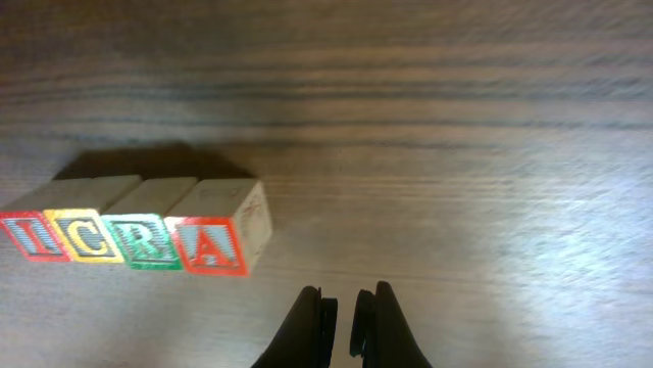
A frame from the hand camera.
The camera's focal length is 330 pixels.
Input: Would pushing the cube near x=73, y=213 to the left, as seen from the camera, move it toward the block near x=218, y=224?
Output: no
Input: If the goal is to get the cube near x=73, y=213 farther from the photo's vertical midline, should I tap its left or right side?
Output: right
